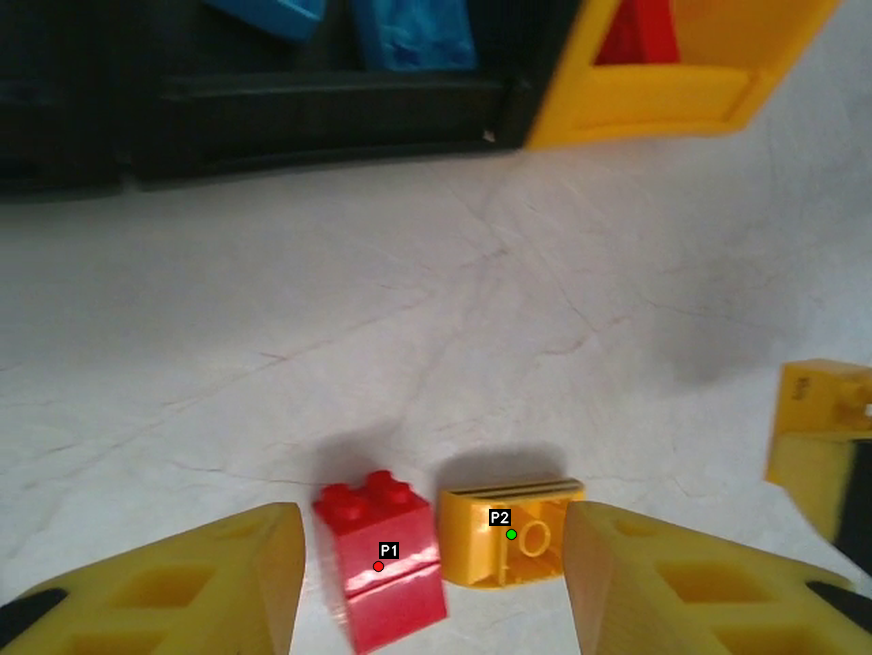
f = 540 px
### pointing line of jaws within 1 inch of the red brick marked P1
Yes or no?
No.

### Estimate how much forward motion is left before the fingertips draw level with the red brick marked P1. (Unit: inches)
1.7

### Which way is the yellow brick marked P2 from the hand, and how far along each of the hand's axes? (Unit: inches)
1.2 to the right, then 3.1 down, then 2.9 forward

